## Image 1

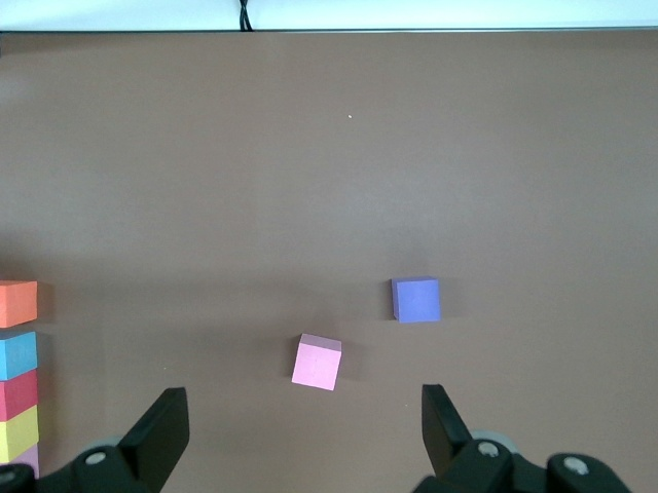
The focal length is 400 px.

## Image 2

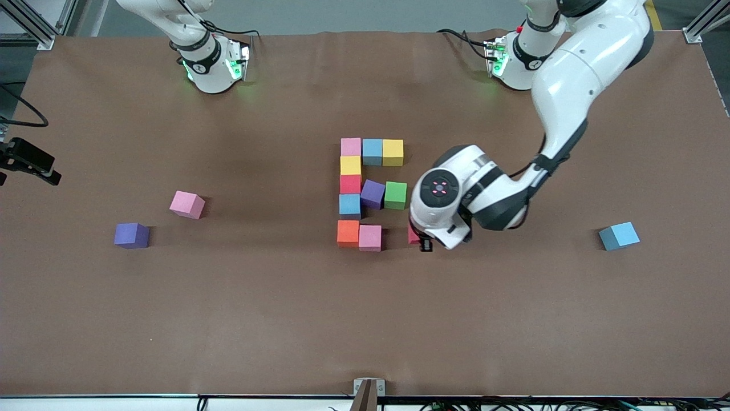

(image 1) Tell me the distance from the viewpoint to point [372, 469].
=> Relative to the camera, point [372, 469] sits at a depth of 64.1cm.
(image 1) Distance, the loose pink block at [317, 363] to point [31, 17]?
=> The distance separating the loose pink block at [317, 363] and point [31, 17] is roughly 69.8cm.
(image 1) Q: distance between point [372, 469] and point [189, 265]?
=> The real-world distance between point [372, 469] and point [189, 265] is approximately 44.3cm.
